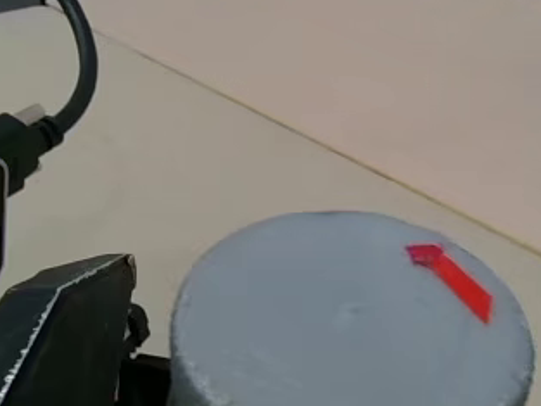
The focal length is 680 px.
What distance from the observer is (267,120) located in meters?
0.457

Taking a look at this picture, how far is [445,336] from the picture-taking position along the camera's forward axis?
0.089 meters

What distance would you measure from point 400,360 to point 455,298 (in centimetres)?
1.9

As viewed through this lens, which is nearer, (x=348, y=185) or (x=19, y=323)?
(x=19, y=323)

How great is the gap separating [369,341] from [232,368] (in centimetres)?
1.7

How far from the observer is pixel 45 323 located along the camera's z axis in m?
0.072

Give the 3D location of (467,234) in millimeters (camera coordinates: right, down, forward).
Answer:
(101, 16, 347)

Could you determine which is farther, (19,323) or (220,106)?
(220,106)

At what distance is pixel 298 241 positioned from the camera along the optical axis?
9.9cm

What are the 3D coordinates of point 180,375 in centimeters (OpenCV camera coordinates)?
(-1.1, 2.0, 8.1)

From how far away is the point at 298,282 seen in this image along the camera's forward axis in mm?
92

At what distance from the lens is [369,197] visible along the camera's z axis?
38.1 centimetres

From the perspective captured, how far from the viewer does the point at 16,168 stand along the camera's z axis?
0.558 ft

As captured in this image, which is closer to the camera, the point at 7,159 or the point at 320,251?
the point at 320,251

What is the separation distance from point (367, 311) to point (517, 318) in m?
0.024

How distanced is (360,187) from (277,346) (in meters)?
0.312

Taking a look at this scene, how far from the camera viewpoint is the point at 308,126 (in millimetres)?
448
